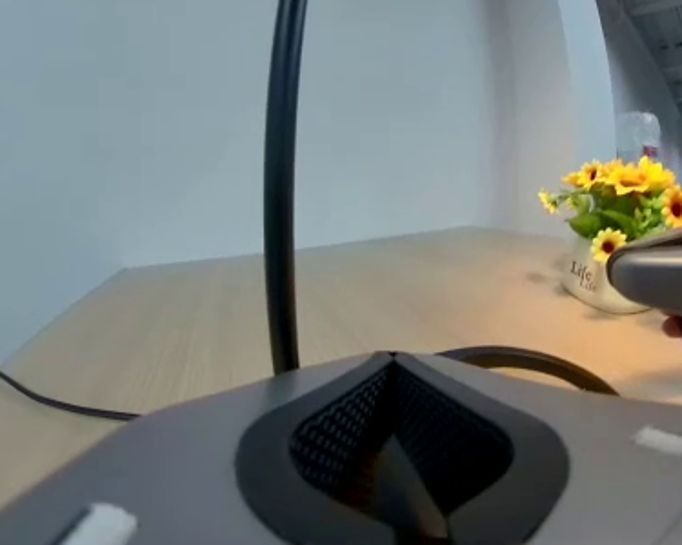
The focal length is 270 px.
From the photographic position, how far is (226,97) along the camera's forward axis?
1.692ft

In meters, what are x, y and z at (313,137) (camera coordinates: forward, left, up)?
(0.606, 0.073, 0.319)

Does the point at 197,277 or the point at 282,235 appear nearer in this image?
the point at 282,235

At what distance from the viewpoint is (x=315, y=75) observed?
563mm

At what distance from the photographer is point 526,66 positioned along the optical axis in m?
0.705

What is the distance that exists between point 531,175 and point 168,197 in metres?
1.149

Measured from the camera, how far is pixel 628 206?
16.3 centimetres

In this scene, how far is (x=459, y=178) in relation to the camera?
78.8cm

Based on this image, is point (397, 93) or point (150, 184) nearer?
point (150, 184)

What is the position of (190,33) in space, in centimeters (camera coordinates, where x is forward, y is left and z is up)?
(44.3, 36.4, 50.2)

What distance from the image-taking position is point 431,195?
30.14 inches

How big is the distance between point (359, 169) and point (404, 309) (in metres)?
0.471

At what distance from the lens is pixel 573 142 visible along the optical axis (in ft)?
2.157

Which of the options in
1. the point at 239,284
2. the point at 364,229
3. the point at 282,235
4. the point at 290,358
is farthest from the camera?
the point at 364,229

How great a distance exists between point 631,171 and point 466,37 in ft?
2.859

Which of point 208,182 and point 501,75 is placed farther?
point 501,75

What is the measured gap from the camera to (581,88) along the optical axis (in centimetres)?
61.3

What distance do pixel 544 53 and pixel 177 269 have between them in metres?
1.323

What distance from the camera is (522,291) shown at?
308 millimetres

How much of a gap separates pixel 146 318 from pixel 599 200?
1.754 ft

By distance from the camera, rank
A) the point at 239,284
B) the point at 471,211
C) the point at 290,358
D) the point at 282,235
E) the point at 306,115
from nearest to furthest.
the point at 282,235, the point at 290,358, the point at 239,284, the point at 306,115, the point at 471,211

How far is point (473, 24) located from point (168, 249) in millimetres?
1190

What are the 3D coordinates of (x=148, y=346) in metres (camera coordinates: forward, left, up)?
(0.261, 0.195, -0.079)
